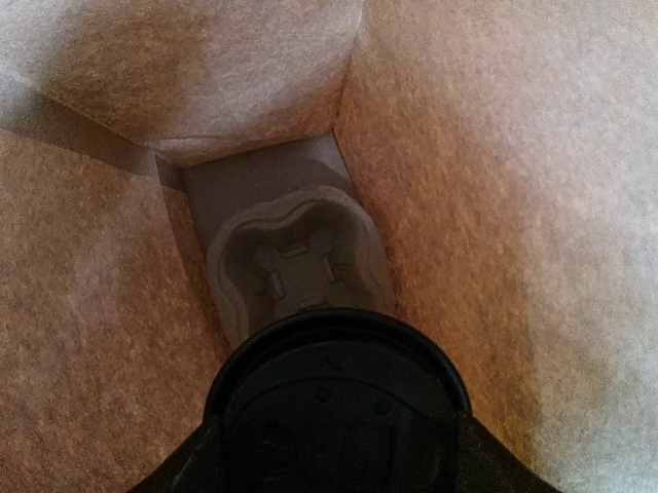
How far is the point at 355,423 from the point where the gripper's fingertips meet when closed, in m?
0.02

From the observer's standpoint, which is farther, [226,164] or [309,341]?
[226,164]

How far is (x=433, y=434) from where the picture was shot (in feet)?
0.24

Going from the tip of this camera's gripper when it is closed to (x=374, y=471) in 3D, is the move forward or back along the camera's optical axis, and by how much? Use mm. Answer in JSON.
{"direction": "back", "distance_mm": 21}

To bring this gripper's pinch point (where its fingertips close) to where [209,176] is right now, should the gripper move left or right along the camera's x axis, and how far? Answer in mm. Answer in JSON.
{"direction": "left", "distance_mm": 90}

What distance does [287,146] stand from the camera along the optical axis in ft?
0.77

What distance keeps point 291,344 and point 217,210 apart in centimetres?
16.8

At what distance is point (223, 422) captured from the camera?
84mm

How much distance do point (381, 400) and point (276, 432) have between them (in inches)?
1.09

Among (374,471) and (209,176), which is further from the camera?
(209,176)

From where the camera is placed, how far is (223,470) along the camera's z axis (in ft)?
0.25

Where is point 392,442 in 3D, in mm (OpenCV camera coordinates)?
(14, 45, 75)

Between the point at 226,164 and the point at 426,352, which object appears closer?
the point at 426,352

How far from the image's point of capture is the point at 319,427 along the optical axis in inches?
3.07

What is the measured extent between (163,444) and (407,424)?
12.0 centimetres

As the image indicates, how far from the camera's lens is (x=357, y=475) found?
72 mm

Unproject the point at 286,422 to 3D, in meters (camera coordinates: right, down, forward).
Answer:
(-0.012, 0.042, 0.079)

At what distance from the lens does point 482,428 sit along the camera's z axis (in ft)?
0.25

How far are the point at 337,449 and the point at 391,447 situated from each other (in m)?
0.01

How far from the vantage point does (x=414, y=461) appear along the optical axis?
72 millimetres

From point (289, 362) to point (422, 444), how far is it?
0.04m

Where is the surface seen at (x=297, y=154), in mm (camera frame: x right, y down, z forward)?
(-26, -69, 234)

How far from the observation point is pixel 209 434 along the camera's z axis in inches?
3.08

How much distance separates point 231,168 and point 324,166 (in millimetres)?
65

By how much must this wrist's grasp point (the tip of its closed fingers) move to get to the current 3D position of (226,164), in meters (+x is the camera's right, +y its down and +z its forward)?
(-0.077, -0.115, 0.138)
